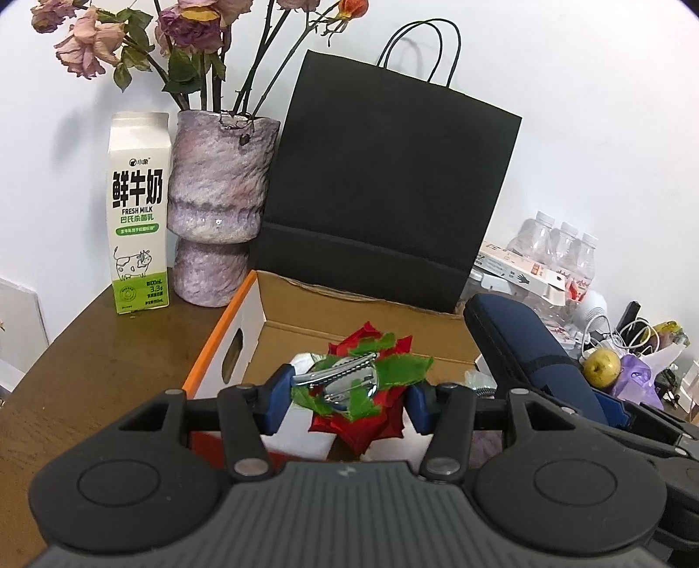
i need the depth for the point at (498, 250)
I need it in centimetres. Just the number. 44
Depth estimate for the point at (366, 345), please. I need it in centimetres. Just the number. 14
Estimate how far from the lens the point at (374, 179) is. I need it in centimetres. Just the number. 34
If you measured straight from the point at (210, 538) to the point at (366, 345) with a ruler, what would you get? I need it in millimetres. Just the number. 109
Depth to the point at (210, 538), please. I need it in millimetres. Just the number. 37
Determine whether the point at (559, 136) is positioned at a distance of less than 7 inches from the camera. No.
